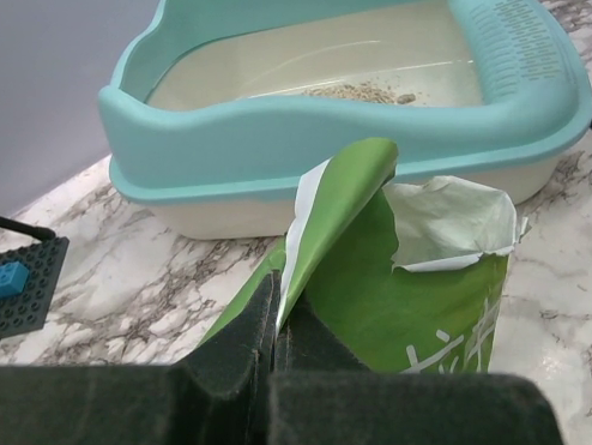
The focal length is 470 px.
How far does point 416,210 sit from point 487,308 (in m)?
0.051

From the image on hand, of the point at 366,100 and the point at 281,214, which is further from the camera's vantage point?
the point at 366,100

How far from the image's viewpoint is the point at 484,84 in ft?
1.470

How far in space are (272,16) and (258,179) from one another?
29.7cm

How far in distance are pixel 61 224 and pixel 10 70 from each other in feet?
0.656

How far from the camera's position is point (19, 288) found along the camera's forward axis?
52.5 cm

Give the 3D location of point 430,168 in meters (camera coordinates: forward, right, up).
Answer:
(0.379, 0.109, 0.044)

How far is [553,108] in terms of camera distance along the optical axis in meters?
0.371

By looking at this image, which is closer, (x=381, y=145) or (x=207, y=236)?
(x=381, y=145)

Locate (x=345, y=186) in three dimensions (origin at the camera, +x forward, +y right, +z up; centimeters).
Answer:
(12.2, 1.3, 0.9)

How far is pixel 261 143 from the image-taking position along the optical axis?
0.397 m

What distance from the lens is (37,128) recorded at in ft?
2.081

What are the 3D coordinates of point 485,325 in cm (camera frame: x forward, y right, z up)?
(19.5, 8.0, -4.3)

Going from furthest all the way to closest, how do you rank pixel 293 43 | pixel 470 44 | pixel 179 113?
1. pixel 293 43
2. pixel 470 44
3. pixel 179 113

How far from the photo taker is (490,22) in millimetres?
495

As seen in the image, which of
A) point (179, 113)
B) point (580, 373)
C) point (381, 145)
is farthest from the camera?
point (179, 113)

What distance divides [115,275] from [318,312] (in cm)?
43.2

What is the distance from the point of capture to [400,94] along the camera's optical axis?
2.010ft

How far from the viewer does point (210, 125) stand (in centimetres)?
39.5

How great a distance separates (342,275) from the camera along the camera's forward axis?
15.4 cm

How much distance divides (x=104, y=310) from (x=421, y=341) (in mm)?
406

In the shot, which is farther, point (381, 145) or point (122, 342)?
point (122, 342)

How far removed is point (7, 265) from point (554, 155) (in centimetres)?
56.5
